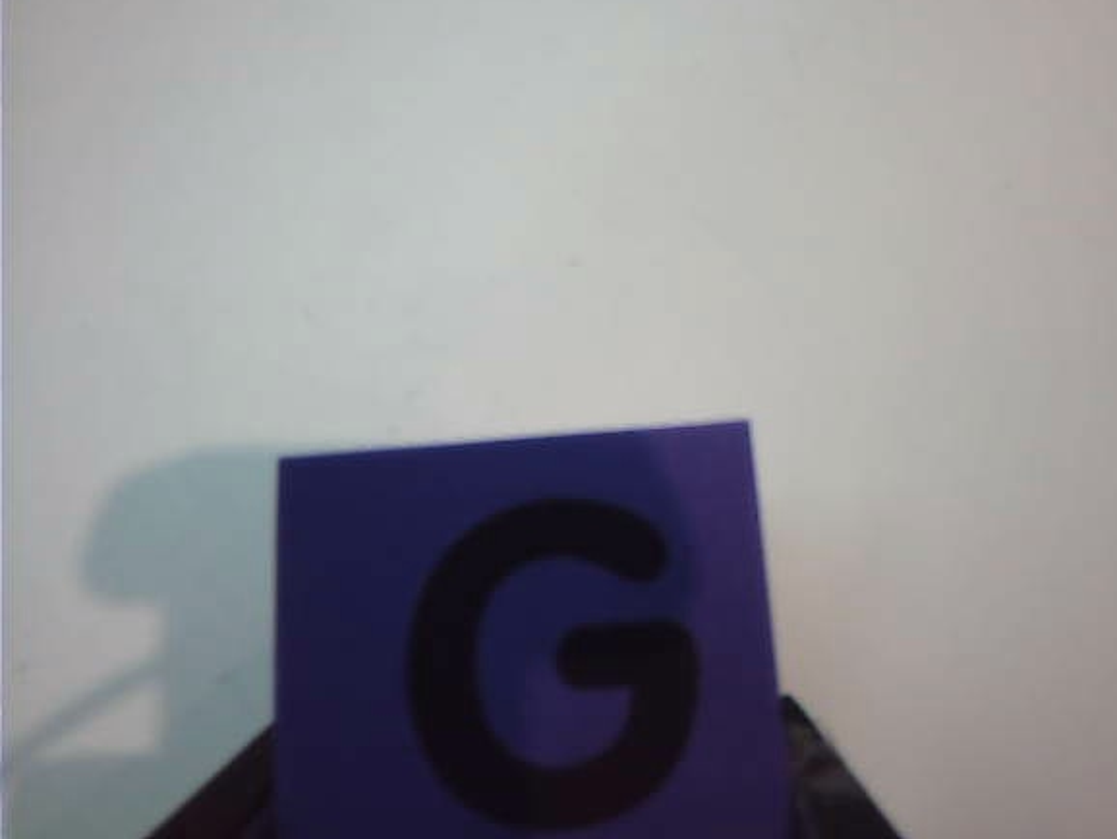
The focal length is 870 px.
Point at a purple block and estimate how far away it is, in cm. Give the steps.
Position in the image: (526, 640)
Endpoints: (279, 631), (770, 631)
Size in the image = 770 − 279 = 491 px
Real size ≈ 4.7 cm
Distance from the camera = focal length × real size / size in the image = 870 × 4.7 / 491 = 8.3 cm
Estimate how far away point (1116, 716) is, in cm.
16.8
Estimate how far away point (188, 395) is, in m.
0.16
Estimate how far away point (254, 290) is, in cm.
16.7
